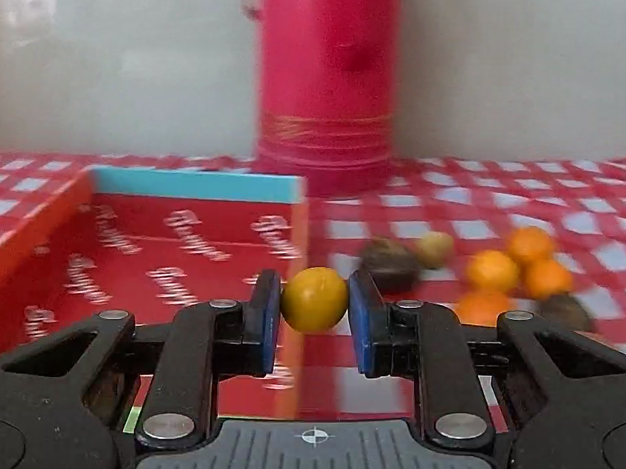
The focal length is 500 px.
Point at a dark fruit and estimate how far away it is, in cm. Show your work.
Position in the image: (395, 268)
Opposite edges: (369, 241), (411, 289)
Size in the image = √((411 − 369)² + (289 − 241)²) = 64 px
Actual size ≈ 4.3 cm
Distance from the camera = focal length × actual size / size in the image = 500 × 4.3 / 64 = 33.6 cm
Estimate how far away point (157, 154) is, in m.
0.622
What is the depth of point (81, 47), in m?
0.581
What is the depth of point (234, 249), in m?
0.370
